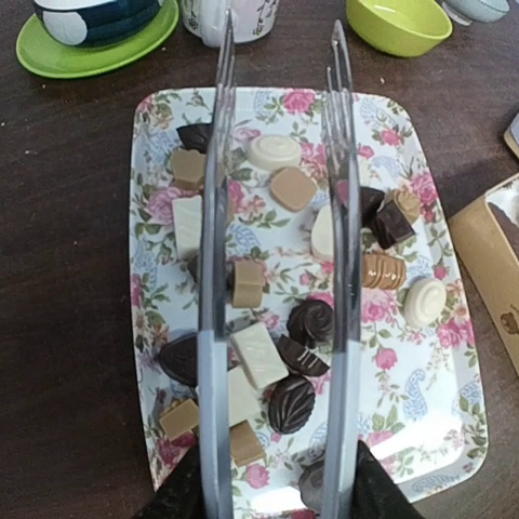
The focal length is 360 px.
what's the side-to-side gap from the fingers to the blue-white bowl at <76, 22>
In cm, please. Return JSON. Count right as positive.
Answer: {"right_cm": -15}
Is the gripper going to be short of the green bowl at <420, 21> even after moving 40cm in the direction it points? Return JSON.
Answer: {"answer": false}
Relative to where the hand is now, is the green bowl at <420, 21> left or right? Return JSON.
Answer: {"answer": "right"}
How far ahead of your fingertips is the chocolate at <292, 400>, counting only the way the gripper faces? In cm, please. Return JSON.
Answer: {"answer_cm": 8}
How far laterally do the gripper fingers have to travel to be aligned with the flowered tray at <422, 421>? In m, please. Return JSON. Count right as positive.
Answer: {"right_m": 0.10}
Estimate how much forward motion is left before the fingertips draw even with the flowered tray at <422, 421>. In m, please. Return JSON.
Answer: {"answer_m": 0.09}
